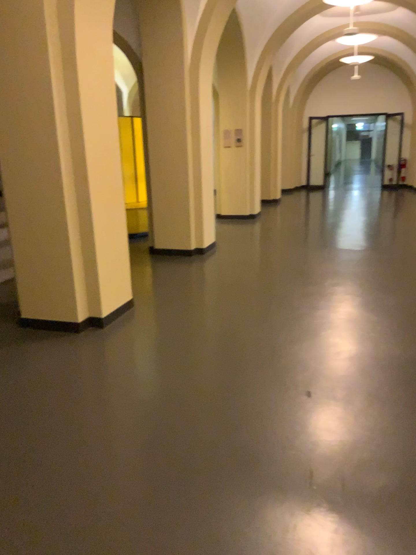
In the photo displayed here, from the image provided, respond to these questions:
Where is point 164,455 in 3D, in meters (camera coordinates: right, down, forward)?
(-0.20, 0.86, 2.18)

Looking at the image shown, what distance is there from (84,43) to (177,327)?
2.22 metres

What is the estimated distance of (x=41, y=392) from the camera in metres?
2.77

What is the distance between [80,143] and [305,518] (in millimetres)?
2864

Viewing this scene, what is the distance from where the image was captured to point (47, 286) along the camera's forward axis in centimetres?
367

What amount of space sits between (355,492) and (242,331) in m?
1.80

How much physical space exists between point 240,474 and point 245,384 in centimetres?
82

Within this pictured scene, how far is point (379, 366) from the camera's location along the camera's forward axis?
3016 mm

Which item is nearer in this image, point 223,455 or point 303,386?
point 223,455

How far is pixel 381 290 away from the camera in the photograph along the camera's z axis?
4430mm

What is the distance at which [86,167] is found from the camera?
352cm

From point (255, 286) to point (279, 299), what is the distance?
1.48 ft

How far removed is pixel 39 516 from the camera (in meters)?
1.84

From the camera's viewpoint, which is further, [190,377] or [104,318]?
[104,318]

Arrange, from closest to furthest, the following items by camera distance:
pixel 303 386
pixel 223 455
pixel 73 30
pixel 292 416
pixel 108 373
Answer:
pixel 223 455
pixel 292 416
pixel 303 386
pixel 108 373
pixel 73 30

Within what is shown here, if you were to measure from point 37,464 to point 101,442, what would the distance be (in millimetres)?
306

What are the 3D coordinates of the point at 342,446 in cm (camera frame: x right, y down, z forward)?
(64, 83, 220)

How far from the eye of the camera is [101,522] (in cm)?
179

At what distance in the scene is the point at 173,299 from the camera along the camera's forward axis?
4430 mm

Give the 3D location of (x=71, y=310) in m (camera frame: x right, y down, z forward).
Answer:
(-1.08, 0.31, 3.69)

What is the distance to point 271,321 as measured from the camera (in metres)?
3.83

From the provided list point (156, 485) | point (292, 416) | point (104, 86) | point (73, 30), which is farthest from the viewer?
point (104, 86)
